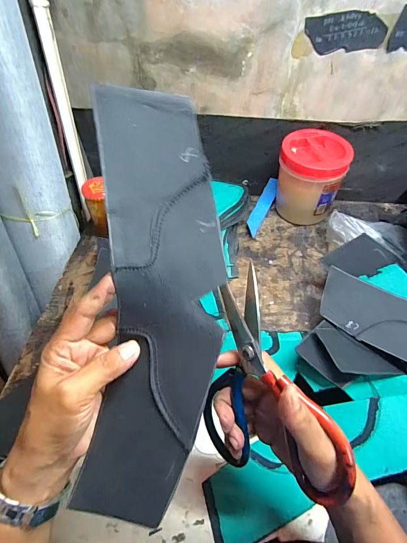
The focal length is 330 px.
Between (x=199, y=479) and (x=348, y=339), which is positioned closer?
(x=199, y=479)

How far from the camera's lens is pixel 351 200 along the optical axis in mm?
728

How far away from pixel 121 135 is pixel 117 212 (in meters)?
0.058

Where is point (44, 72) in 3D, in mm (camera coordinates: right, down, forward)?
(-264, -330, 547)

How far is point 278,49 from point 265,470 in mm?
624

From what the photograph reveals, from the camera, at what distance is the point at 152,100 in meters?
0.251

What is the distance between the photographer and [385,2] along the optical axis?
0.479 meters

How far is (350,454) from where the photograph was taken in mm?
226

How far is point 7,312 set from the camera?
24.31 inches

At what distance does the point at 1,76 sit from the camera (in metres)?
0.437

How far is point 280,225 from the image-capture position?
26.17 inches

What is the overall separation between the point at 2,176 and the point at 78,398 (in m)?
0.444

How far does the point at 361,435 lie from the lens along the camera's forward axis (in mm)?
386

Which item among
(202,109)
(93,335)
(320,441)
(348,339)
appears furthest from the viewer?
(202,109)

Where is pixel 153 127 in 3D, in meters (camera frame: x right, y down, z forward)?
(-0.038, -0.110, 0.251)

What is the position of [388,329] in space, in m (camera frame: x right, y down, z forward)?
(0.256, 0.080, 0.457)

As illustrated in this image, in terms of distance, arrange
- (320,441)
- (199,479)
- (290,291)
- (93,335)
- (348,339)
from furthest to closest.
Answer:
(290,291) → (348,339) → (199,479) → (93,335) → (320,441)

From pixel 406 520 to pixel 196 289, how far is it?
0.369 meters

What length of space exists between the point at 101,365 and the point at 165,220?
120 millimetres

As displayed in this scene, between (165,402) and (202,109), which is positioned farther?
(202,109)

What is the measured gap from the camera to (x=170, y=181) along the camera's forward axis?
0.254m

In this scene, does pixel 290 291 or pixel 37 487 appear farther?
pixel 290 291

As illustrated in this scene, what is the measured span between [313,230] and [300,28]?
13.31 inches
